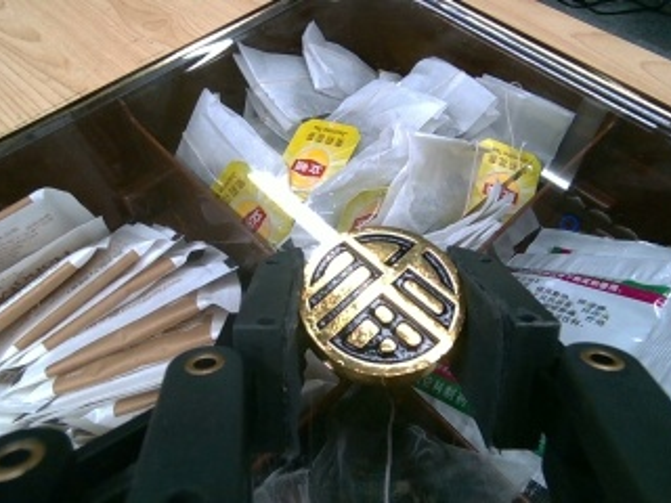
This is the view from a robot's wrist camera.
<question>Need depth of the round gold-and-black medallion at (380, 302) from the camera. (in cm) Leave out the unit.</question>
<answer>8.6</answer>
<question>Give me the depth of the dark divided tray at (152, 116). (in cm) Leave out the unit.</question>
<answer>16.5</answer>
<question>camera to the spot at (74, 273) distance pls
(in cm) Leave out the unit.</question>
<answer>14.5</answer>
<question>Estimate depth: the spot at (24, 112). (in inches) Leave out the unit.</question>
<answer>9.4</answer>
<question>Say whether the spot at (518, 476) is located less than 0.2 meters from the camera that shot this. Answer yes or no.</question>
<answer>yes</answer>
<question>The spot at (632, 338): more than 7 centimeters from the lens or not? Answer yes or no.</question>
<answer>yes</answer>
